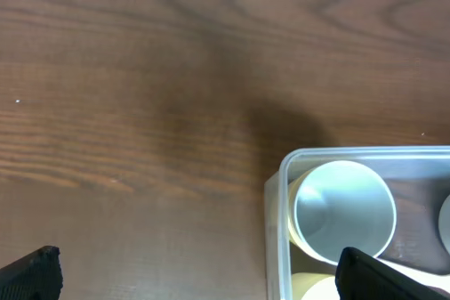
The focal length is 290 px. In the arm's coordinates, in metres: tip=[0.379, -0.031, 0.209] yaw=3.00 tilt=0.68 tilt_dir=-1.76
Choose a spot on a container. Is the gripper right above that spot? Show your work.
Container: pixel (437, 167)
Where the gripper would land: (185, 239)
Gap right in the picture ≈ 0.243 m
Gap up in the picture ≈ 0.071 m
Picture right, in the arm's axes = (cos(yaw), sin(yaw)) = (cos(3.00), sin(3.00)) = (-0.990, 0.141)
Picture up, in the arm's axes = (-sin(yaw), cos(yaw)) = (-0.141, -0.990)
Move = gap right × picture right + gap up × picture up = 0.243 × (-0.990, 0.141) + 0.071 × (-0.141, -0.990) = (-0.251, -0.036) m
Target = tip + move = (0.379, -0.031) + (-0.251, -0.036) = (0.128, -0.067) m
Distance to move = √((-0.251)² + (-0.036)²) = 0.254 m
Lined up (within 0.02 m)? 0.254 ≥ 0.02, so no
